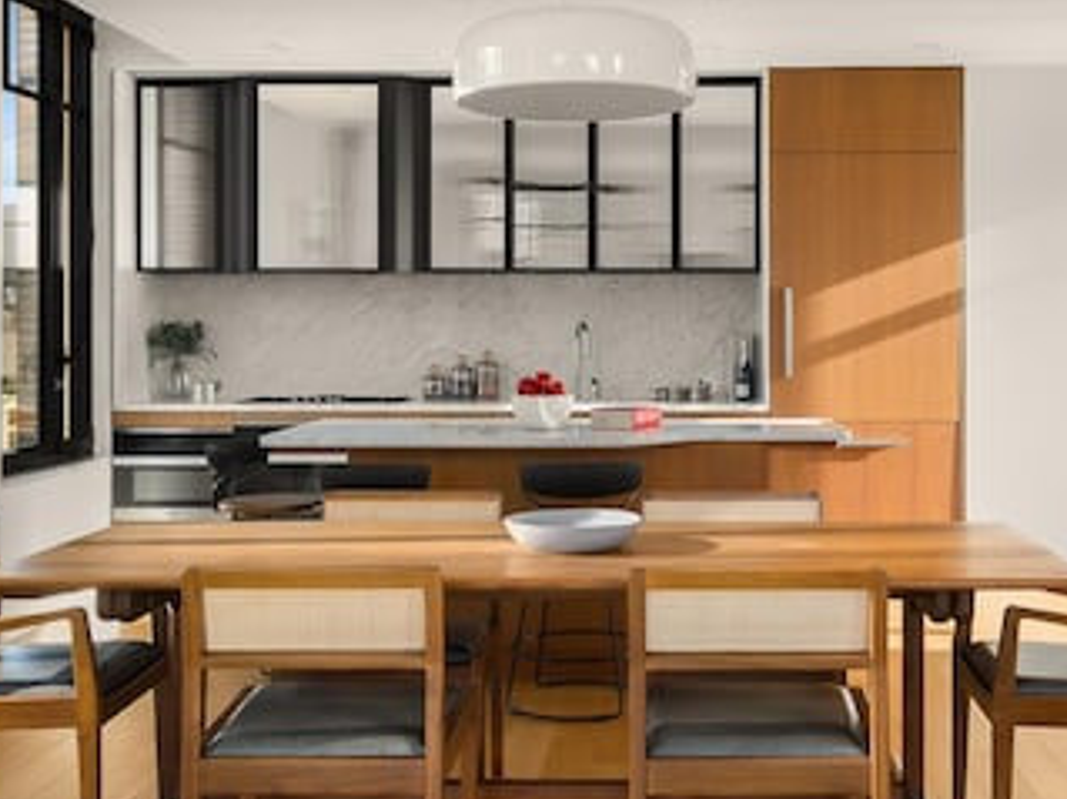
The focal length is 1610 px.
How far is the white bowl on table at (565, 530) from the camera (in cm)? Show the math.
Edge pixels: (505, 529), (638, 529)
Real span ≈ 30.1 cm
Span in pixels = 638 - 505 = 133 px
Depth = focal length * real span / span in pixels = 1610 * 30.1 / 133 = 364.4 cm
